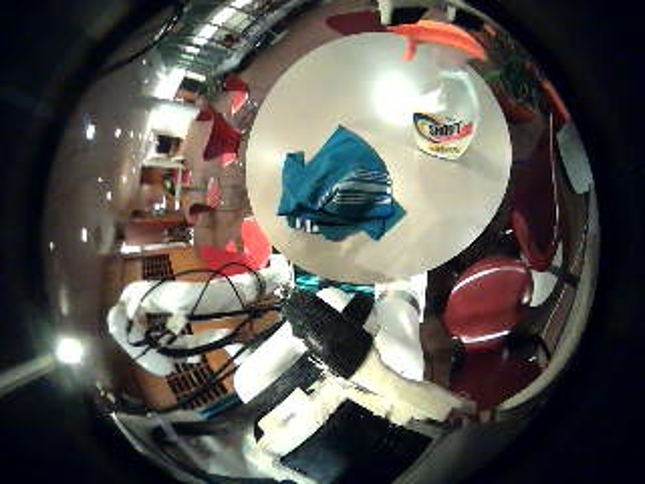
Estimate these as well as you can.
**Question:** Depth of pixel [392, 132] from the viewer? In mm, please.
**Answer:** 302 millimeters

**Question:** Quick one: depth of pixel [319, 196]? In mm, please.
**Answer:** 314 millimeters

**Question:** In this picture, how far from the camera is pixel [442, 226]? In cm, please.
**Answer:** 26.8 centimeters

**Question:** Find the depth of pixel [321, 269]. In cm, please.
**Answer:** 44.7 centimeters

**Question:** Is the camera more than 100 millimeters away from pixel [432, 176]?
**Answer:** yes

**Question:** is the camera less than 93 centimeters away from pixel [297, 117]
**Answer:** yes

